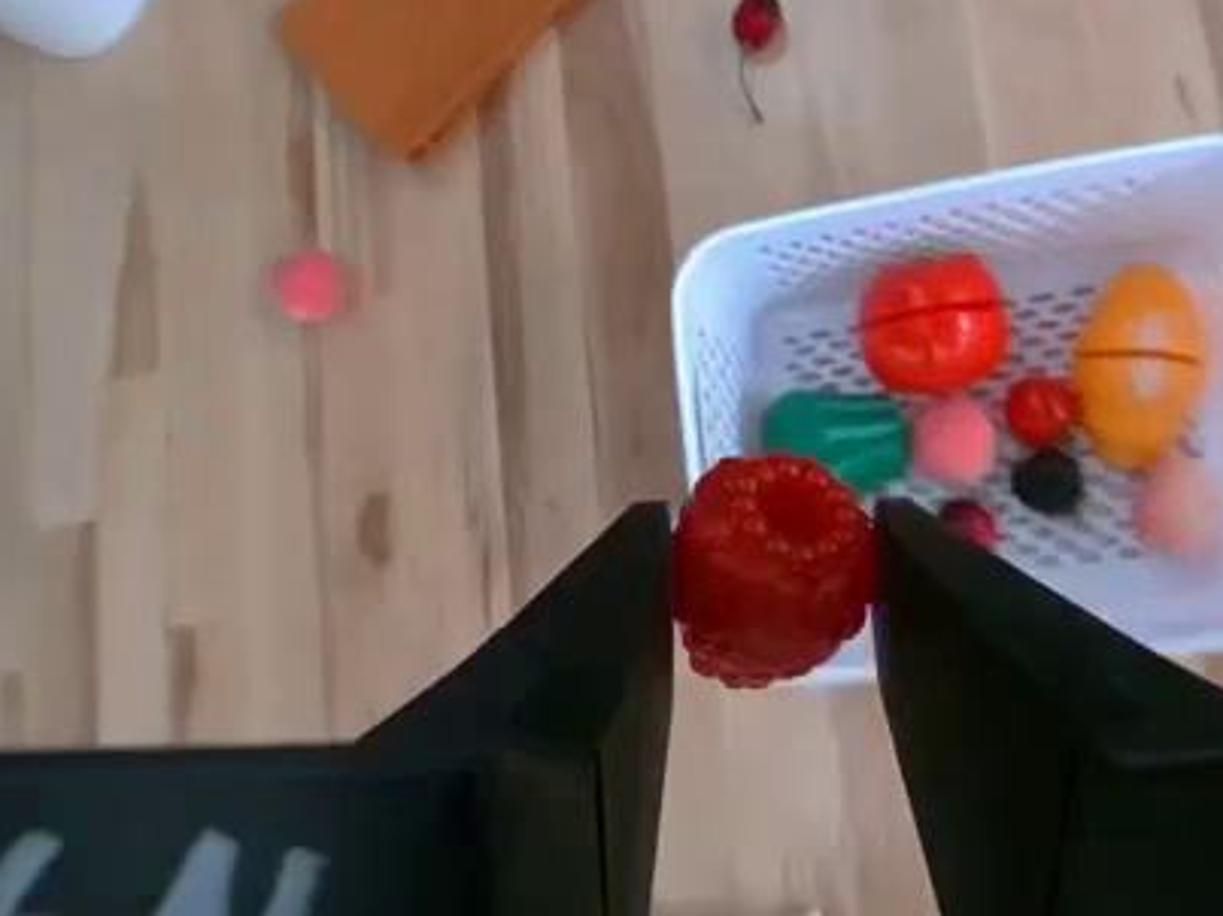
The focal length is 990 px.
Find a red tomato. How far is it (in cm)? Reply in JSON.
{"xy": [930, 307], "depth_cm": 34.0}
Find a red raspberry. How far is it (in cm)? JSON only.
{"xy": [775, 568], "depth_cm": 9.7}
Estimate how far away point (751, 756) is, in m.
0.39
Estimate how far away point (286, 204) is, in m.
0.48
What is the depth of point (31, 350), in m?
0.51
